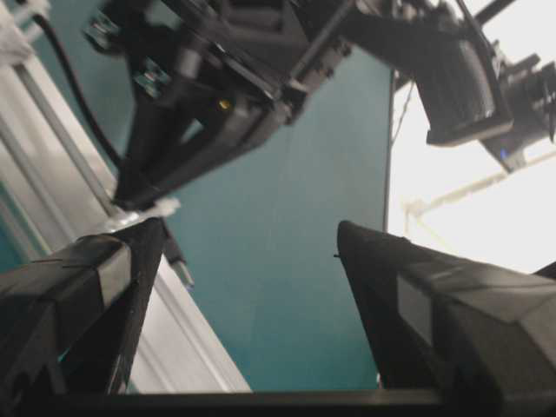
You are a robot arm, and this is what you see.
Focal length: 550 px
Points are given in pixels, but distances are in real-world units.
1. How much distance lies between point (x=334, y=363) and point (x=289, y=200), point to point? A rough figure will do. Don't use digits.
One hundred thirty-one millimetres
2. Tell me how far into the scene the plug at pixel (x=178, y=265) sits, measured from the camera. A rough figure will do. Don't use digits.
Two hundred seventy-four millimetres
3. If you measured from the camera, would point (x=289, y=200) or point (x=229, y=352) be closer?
Point (x=229, y=352)
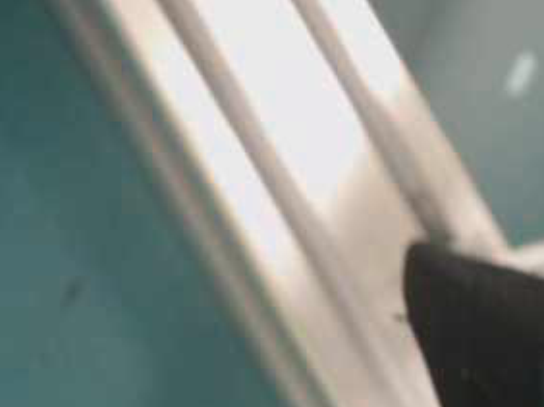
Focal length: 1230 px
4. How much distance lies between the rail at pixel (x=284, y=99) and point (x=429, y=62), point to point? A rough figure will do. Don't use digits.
Seventy-one millimetres
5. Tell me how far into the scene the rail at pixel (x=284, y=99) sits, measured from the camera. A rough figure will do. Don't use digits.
Two hundred seventy-three millimetres
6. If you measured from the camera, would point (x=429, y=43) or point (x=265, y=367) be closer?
Point (x=265, y=367)
